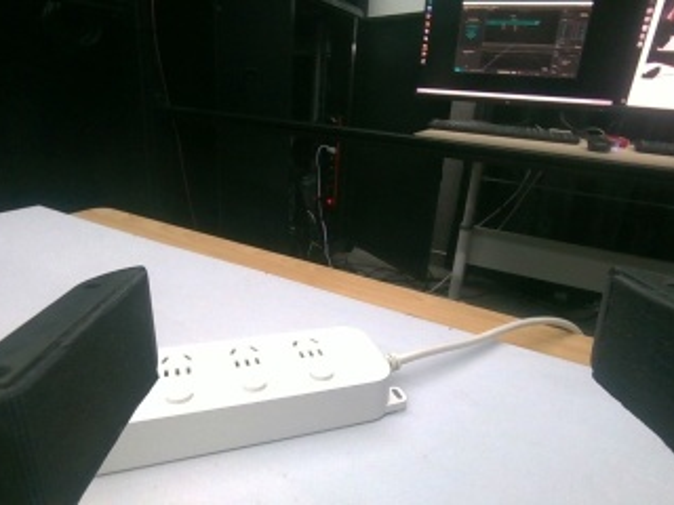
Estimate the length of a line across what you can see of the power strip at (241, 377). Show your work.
Actual size ≈ 6.7 cm
Opposite edges: (234, 342), (254, 443)
Size in pixels = √((254 - 234)² + (443 - 342)²) = 103 px
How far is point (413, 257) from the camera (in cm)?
220.0
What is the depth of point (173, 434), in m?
0.245
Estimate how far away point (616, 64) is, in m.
1.395
